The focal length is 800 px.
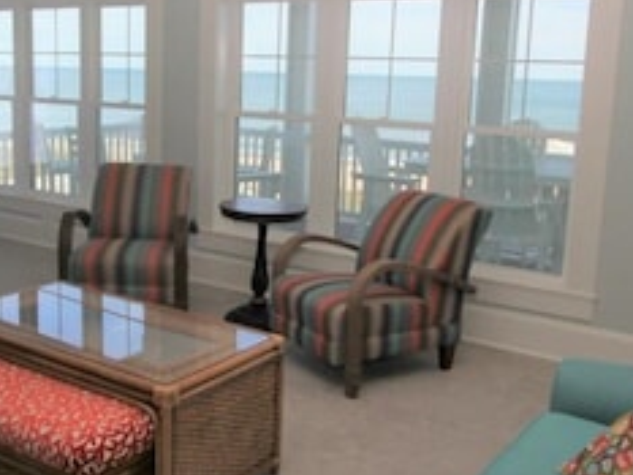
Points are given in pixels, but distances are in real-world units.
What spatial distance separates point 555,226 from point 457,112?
2.57ft

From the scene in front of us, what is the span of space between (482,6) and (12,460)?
321 centimetres

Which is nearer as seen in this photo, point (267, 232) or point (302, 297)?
point (302, 297)

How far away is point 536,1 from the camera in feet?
13.5

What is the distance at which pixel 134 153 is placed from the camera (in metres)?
5.79

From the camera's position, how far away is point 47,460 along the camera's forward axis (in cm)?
209

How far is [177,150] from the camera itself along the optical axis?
5321 mm

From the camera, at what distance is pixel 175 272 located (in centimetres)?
426

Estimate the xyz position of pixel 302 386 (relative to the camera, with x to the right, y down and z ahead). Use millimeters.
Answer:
(-74, 666, 3622)

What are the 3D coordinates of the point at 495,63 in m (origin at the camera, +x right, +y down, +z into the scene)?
(0.92, -0.91, 4.26)

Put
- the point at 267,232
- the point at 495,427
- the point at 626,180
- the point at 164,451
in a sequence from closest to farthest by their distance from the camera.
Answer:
the point at 164,451, the point at 495,427, the point at 626,180, the point at 267,232

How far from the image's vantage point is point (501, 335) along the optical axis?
431 cm

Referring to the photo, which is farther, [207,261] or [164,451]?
[207,261]

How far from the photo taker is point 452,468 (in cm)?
297

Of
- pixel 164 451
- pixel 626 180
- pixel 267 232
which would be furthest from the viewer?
pixel 267 232

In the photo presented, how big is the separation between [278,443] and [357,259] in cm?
165

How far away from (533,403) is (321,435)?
103cm

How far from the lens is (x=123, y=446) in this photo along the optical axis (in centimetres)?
215

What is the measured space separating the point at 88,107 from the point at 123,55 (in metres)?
0.51

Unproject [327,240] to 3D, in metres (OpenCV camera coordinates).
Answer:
(0.04, 0.01, 4.18)

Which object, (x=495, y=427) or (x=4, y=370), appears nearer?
(x=4, y=370)

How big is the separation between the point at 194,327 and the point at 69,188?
3709mm

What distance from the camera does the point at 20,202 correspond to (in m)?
6.28
